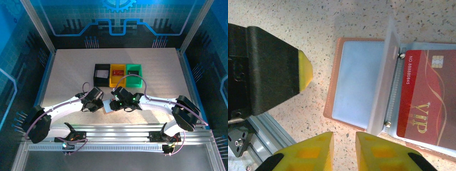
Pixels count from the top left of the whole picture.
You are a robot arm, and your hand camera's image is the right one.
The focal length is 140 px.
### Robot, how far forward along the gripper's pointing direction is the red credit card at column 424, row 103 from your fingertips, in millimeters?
Around 40 millimeters forward.

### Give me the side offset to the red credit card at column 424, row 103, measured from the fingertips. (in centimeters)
Probably 7.4 centimeters right.

